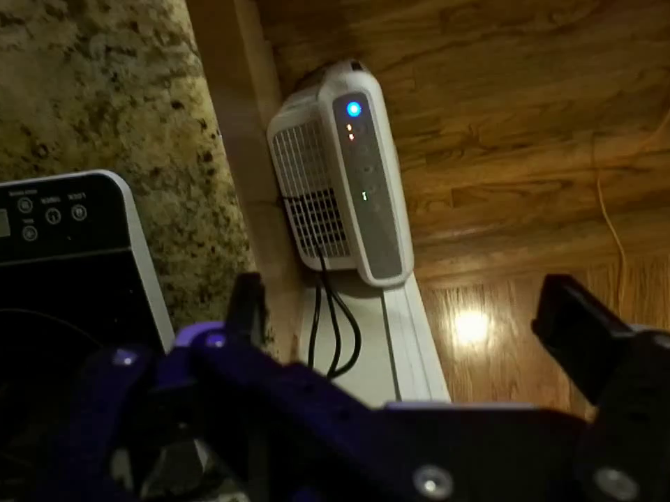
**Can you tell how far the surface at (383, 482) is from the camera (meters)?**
~0.069 meters

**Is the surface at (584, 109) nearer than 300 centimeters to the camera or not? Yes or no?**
yes

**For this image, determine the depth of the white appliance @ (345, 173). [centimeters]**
~94.1 centimeters

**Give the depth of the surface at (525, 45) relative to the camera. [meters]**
~1.308 meters

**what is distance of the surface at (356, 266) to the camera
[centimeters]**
~103.6 centimeters

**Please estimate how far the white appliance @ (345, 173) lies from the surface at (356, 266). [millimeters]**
~199 millimeters

